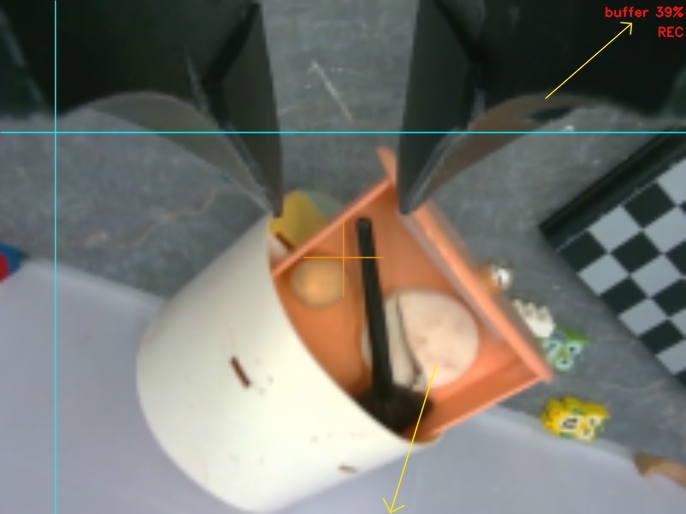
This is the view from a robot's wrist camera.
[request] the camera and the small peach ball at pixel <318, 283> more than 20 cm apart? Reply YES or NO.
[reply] YES
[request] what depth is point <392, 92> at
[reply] 45.1 cm
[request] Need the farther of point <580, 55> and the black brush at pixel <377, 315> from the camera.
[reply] the black brush at pixel <377, 315>
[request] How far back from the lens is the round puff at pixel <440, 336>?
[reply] 34.5 cm
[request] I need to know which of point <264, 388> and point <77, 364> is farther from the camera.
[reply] point <77, 364>
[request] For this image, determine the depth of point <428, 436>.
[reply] 36.6 cm
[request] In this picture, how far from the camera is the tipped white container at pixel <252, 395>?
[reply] 31.7 cm
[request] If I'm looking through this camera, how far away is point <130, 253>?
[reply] 57.0 cm
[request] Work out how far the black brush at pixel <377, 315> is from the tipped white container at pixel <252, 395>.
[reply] 10.3 cm
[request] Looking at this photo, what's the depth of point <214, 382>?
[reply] 32.8 cm
